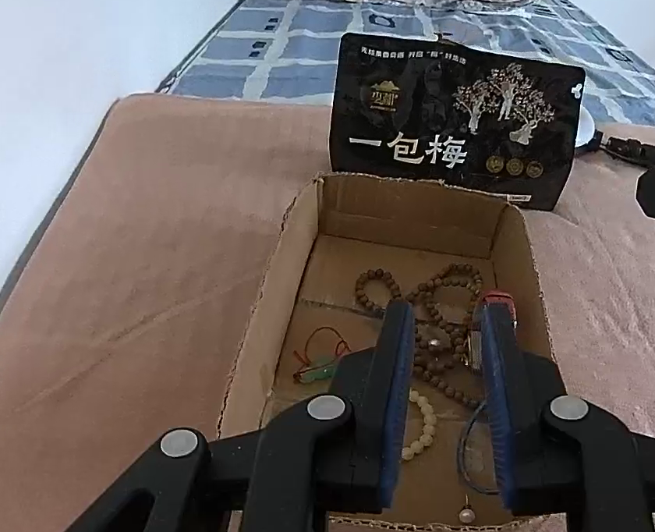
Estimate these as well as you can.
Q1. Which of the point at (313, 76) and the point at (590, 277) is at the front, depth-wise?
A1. The point at (590, 277), I think.

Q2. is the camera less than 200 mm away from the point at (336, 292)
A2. No.

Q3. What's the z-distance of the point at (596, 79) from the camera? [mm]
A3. About 762 mm from the camera.

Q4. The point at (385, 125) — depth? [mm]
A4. Roughly 424 mm from the viewpoint.

